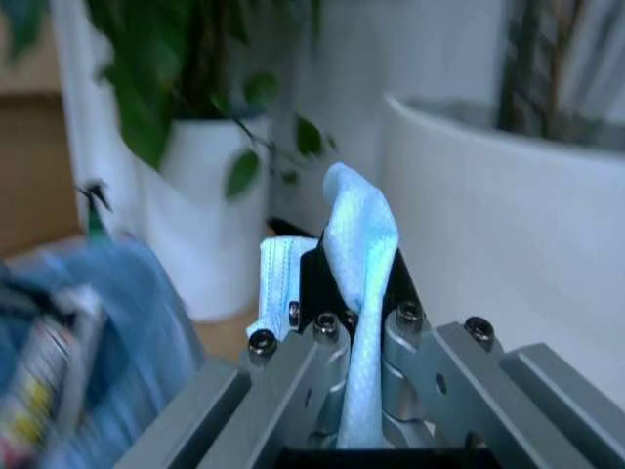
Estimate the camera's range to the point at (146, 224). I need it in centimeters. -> 83.3 cm
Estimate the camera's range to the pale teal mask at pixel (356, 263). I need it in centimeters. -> 11.1 cm
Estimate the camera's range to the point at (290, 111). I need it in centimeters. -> 113.3 cm
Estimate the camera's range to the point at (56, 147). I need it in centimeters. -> 106.1 cm
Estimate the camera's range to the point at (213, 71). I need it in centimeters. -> 79.0 cm
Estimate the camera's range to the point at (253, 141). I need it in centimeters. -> 77.4 cm
